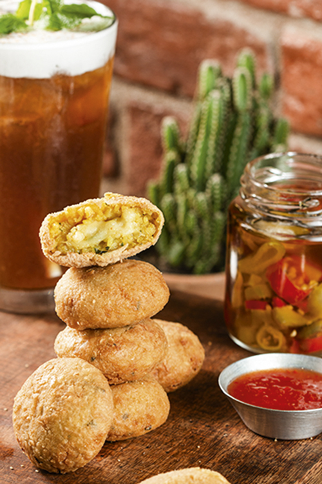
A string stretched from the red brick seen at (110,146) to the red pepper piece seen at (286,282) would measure 0.35 m.
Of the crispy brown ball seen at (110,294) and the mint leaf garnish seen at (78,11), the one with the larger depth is the mint leaf garnish.
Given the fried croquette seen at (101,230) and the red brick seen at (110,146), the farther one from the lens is the red brick.
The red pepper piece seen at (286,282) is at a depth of 0.54 m.
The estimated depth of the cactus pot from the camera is 0.71 m.
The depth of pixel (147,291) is 0.48 m.
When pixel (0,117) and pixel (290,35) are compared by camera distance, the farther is pixel (290,35).
